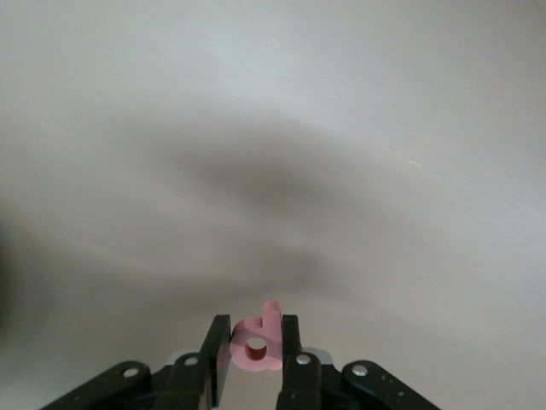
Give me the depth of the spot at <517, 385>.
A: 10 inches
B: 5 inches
A
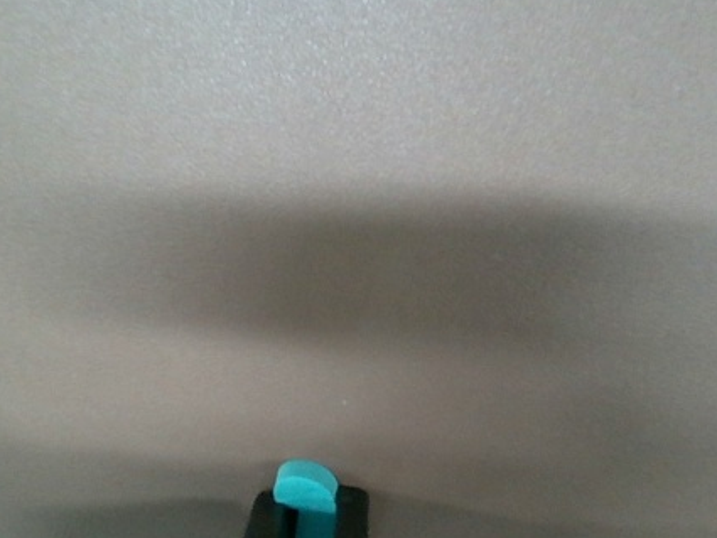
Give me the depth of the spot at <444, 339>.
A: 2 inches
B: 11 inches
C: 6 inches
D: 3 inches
C
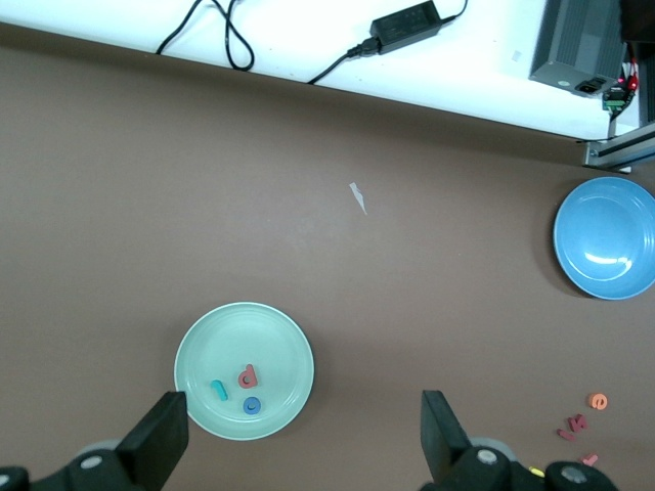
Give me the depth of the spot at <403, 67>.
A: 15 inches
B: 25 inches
B
